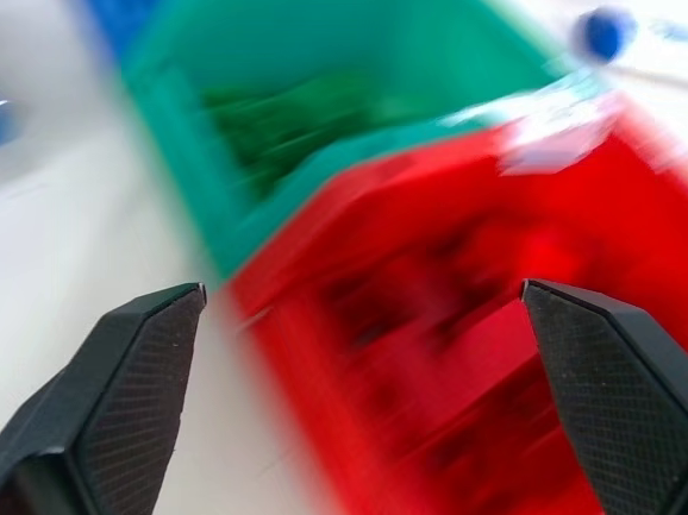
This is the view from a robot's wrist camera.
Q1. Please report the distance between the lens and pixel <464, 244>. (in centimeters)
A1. 19.4cm.

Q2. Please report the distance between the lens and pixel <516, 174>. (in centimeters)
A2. 18.3cm.

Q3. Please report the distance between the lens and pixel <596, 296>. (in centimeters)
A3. 8.5cm.

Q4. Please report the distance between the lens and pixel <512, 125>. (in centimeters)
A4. 17.4cm.

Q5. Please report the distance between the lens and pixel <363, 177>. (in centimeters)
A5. 14.0cm.

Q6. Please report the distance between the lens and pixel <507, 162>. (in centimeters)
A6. 17.2cm.

